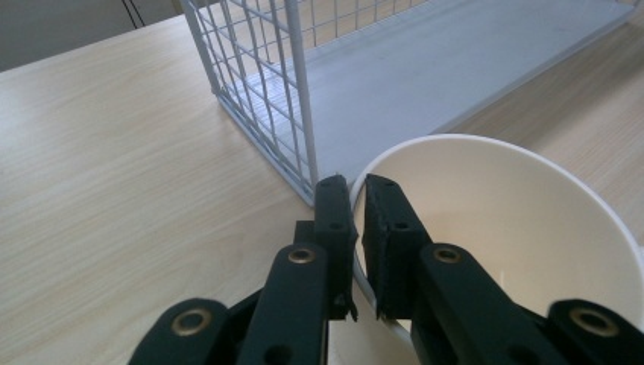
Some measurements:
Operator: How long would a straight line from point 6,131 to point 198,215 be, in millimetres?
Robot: Approximately 217 mm.
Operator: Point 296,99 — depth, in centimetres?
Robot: Estimated at 26.6 cm.
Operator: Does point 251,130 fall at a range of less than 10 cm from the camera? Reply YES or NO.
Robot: NO
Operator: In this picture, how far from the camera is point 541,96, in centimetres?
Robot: 27.7 cm or so.
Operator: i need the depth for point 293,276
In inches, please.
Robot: Somewhere near 2.6 in.
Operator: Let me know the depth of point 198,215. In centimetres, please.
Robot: I'd say 21.8 cm.
